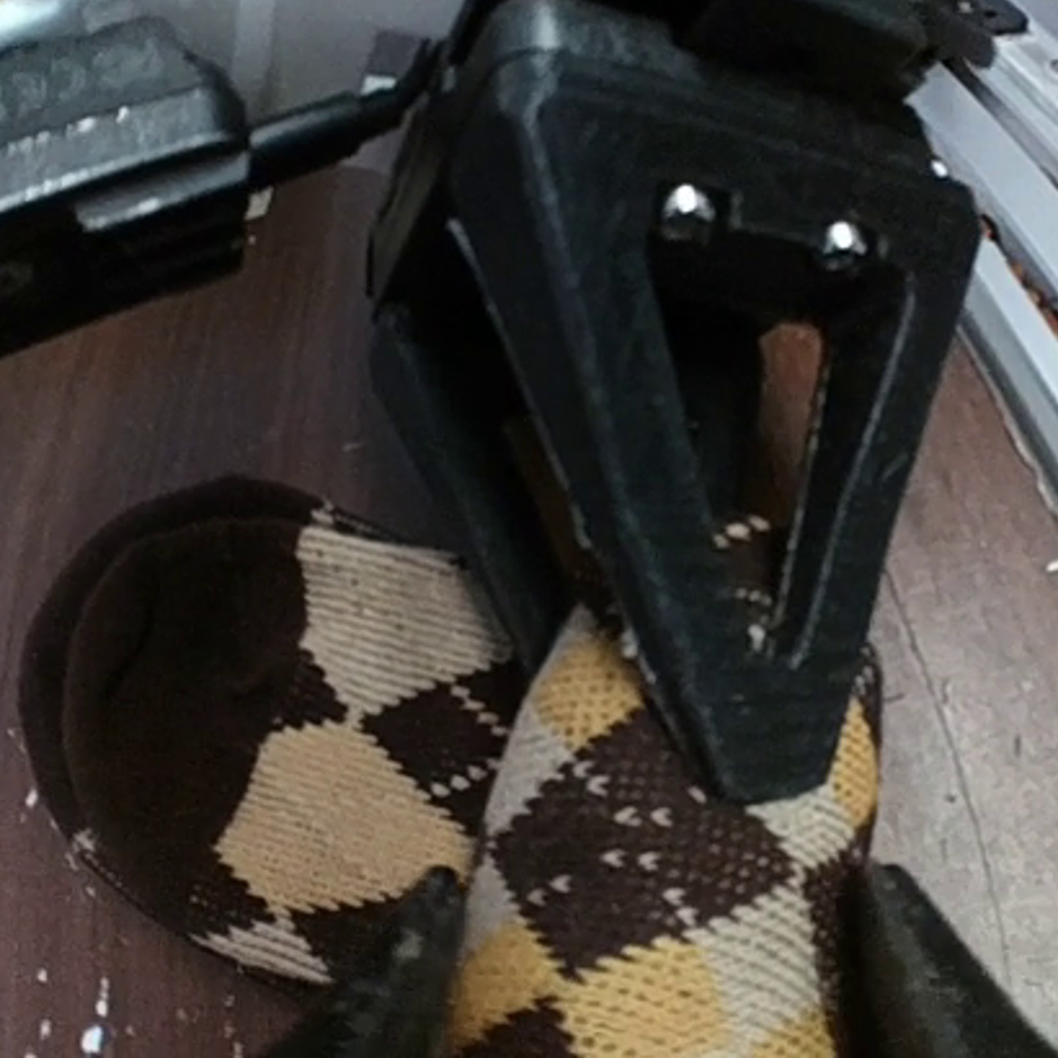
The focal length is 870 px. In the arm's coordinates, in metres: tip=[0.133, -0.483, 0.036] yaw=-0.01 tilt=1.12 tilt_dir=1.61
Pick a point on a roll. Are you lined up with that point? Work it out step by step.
Roll: at (654, 855)
Going straight down, the gripper lands at: (661, 906)
Offset right in the image ≈ 0.002 m
Offset up in the image ≈ 0.002 m
Image right, in the arm's axes = (cos(yaw), sin(yaw)) = (cos(-0.01), sin(-0.01)) = (1.000, -0.010)
Image up, in the arm's axes = (-sin(yaw), cos(yaw)) = (0.010, 1.000)
Move = offset right × image right + offset up × image up = 0.002 × (1.000, -0.010) + 0.002 × (0.010, 1.000) = (0.002, 0.002) m
Goal = tip + move = (0.133, -0.483) + (0.002, 0.002) = (0.135, -0.481) m
Length of the move = √(0.002² + 0.002²) = 0.003 m
Lined up (within 0.02 m)? 0.003 < 0.02, so yes
